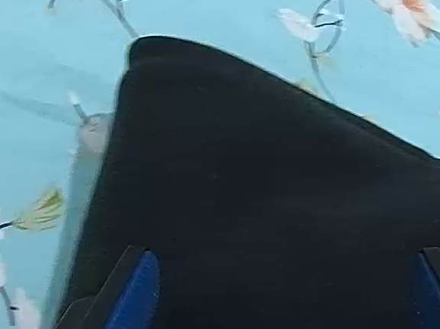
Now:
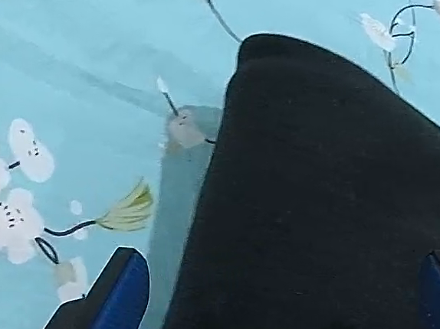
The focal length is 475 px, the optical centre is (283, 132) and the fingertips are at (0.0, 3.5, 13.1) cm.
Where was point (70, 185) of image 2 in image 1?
out of view
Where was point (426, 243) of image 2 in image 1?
[320, 221]
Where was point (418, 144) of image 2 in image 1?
[302, 124]
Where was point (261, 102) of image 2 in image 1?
[143, 102]
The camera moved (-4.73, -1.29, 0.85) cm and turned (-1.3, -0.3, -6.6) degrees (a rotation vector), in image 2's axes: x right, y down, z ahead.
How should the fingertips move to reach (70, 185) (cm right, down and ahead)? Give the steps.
Same point in image 1: out of view, so can't triangulate
Estimated depth ≈ 17.4 cm
Right of the camera ≈ -8.4 cm
Down from the camera ≈ 2.1 cm
From the fingertips = (right, down, depth) - fingertips = (-8.4, 2.1, 17.4) - (0.0, 3.5, 13.1) = (-8.4, -1.4, 4.3) cm
Would closing now pinch that exact spot? no
